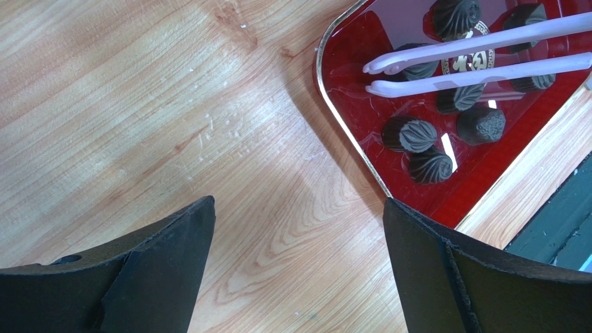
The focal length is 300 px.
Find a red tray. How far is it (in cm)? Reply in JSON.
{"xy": [381, 24], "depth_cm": 18.2}
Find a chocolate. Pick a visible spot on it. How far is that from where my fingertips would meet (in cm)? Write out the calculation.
Where the fingertips would meet: at (298, 207), depth ≈ 14.9 cm
Chocolate: at (410, 134), depth ≈ 18.7 cm
Forward = object depth − fingertip depth = 18.7 − 14.9 = 3.8 cm
Right of the fingertips ≈ 6.9 cm
Down from the fingertips ≈ -4.1 cm
Distance = √(forward² + right² + down²) = √(3.8² + 6.9² + (-4.1)²) = 8.9 cm
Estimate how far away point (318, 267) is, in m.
0.20
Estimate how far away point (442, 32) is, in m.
0.20
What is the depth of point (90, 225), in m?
0.14
